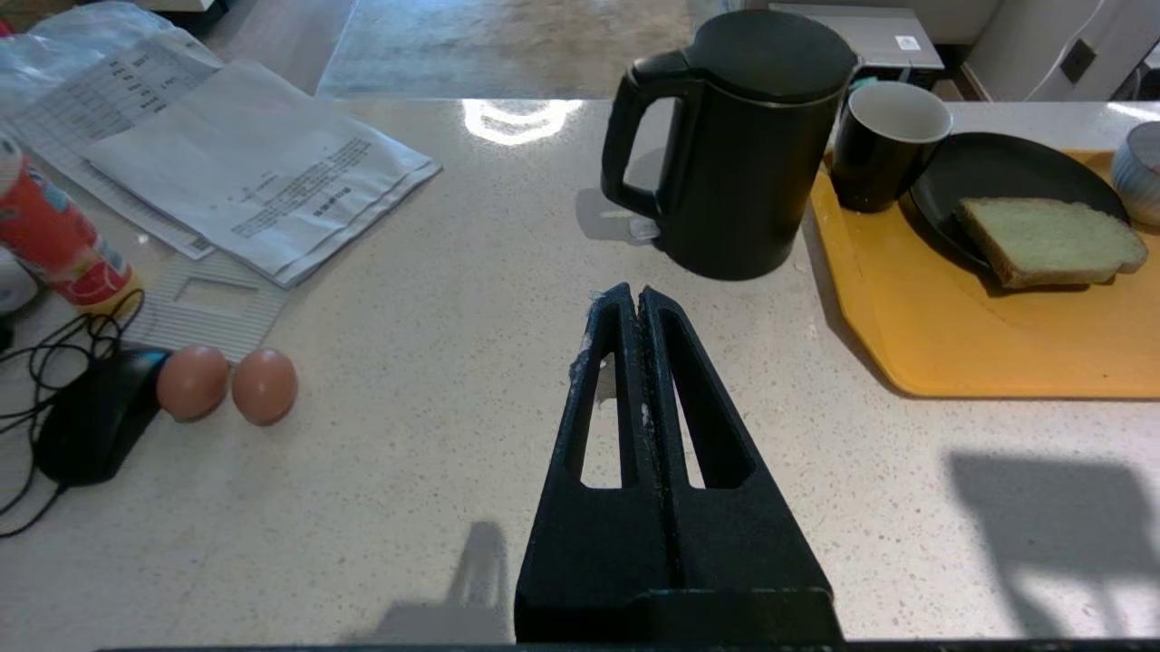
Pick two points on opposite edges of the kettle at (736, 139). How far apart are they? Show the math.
Actual size ≈ 16.9 cm
Opposite edges: (616, 95), (817, 169)
Size in the image = √((817 − 616)² + (169 − 95)²) = 214 px
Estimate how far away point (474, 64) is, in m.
2.34
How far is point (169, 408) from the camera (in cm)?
45.2
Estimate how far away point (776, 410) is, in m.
0.47
